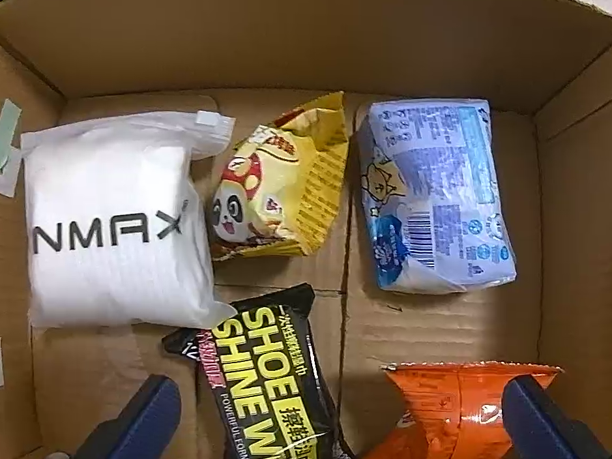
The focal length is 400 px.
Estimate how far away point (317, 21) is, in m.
0.164
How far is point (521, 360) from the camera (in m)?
0.216
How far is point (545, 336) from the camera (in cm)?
21.2
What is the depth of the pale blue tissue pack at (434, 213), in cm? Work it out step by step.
Actual span ≈ 9.5 cm
Endpoints: (416, 99), (448, 294)
Apparent span = √((448 - 416)² + (294 - 99)²) = 198 px
Depth = focal length · actual span / apparent span = 400 · 9.5 / 198 = 19.2 cm
